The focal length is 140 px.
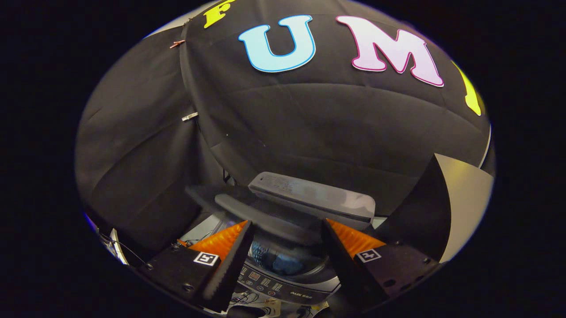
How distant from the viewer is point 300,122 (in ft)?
1.683

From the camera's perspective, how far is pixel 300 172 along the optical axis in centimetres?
68.3

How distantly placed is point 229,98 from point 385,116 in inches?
25.98

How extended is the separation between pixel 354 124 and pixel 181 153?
96.8 centimetres

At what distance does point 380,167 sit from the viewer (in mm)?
449

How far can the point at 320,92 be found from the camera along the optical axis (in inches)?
15.74

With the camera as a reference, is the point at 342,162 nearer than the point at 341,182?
Yes

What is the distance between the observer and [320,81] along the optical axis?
0.374 metres

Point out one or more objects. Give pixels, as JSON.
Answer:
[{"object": "pale board", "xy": [464, 198]}, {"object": "washing machine", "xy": [283, 282]}, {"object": "drum", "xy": [283, 258]}]

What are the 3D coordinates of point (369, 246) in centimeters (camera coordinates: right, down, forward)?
(6.3, 7.1, 8.0)

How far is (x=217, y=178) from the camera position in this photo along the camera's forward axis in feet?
3.550

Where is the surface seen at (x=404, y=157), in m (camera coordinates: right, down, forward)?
(0.402, -0.029, 0.371)

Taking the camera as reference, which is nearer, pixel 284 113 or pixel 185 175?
pixel 284 113

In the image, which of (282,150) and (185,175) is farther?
(185,175)

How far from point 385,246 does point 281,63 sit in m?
0.569

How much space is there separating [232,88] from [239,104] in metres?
0.101

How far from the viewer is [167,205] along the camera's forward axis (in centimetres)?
77.8

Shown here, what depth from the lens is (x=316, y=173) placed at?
63.2cm
